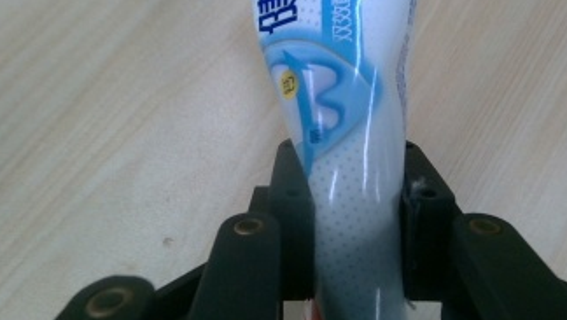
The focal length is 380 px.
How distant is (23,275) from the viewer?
13.4 centimetres

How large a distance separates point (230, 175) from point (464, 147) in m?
0.09

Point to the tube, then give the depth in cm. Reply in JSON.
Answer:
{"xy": [333, 46], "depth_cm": 7.8}

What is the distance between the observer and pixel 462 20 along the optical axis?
154 mm

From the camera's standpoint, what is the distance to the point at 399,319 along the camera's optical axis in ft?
0.28

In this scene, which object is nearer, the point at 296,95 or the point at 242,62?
the point at 296,95

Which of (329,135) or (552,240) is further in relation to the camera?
(552,240)

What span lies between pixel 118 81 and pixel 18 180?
47 mm

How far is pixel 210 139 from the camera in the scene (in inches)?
5.60

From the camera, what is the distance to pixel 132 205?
0.14 meters

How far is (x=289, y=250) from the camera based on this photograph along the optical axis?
8.1cm

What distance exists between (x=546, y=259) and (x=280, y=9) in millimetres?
145

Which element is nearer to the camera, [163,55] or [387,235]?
[387,235]

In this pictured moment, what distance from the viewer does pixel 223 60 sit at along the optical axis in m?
0.14

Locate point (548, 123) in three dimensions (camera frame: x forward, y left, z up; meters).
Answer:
(0.152, -0.112, 0.015)

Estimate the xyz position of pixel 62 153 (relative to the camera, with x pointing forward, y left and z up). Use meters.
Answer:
(0.138, 0.077, 0.003)

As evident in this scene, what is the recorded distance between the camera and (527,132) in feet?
0.49

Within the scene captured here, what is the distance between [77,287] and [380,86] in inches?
4.78
